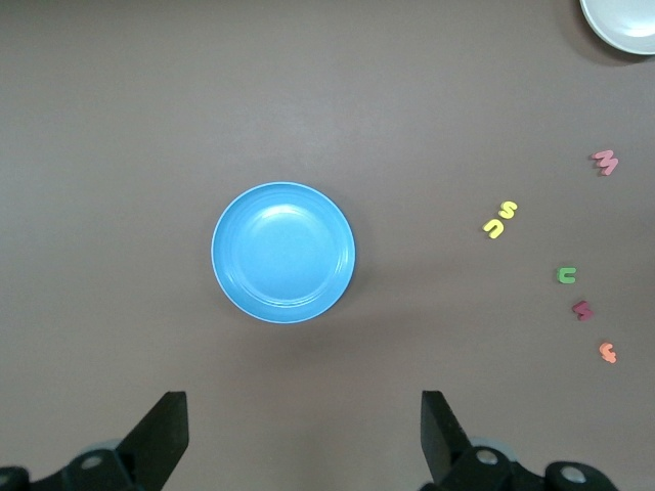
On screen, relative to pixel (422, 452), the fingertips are higher.
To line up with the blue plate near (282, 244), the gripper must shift left.
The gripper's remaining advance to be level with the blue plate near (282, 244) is 40 cm.
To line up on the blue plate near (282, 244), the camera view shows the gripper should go up.
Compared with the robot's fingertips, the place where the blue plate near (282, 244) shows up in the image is higher.
